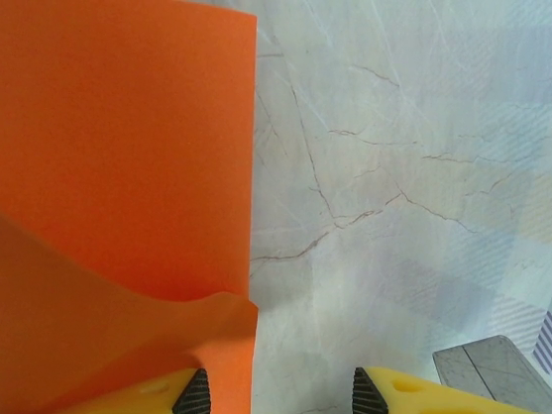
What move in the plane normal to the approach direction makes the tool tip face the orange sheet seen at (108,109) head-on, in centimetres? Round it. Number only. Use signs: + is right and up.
[-3, +6]
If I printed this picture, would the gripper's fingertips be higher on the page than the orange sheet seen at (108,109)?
no
